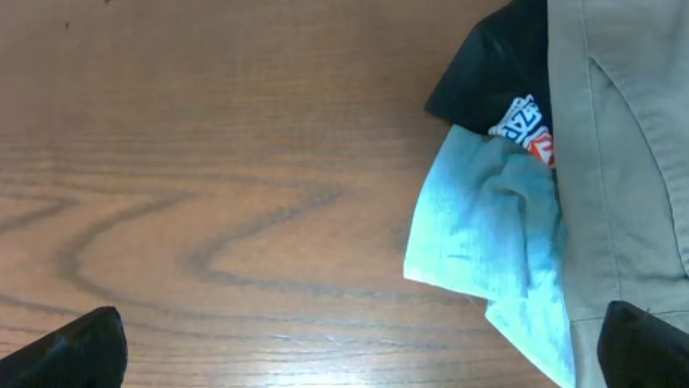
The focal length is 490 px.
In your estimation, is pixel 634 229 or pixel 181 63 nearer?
pixel 634 229

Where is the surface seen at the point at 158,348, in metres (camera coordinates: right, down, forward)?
(-0.118, 0.098, 0.317)

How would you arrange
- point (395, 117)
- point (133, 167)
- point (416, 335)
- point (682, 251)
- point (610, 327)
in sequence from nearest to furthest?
1. point (610, 327)
2. point (682, 251)
3. point (416, 335)
4. point (395, 117)
5. point (133, 167)

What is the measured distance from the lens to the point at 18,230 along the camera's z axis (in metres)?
0.352

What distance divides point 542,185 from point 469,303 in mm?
81

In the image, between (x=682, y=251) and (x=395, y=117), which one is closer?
(x=682, y=251)

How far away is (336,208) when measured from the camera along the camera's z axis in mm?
313

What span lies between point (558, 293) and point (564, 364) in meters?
0.038

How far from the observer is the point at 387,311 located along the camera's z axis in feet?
0.968

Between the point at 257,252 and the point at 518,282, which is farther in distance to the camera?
the point at 257,252

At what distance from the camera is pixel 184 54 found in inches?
13.96

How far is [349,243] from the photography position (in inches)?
12.08

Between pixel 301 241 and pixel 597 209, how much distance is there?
17.3 cm

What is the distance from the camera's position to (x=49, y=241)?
0.346 metres

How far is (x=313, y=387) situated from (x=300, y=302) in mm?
50

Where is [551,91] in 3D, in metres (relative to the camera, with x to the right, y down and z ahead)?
(0.120, -0.059, 0.273)

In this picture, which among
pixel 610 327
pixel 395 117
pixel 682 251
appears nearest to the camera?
pixel 610 327

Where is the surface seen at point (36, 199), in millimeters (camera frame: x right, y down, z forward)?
(-222, 4, 354)

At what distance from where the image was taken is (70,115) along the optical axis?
1.189 feet

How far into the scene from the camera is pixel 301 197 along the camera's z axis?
31.8 cm

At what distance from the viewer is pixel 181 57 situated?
35.5 cm

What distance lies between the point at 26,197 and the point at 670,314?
0.416 metres

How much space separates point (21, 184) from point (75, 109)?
0.217 ft
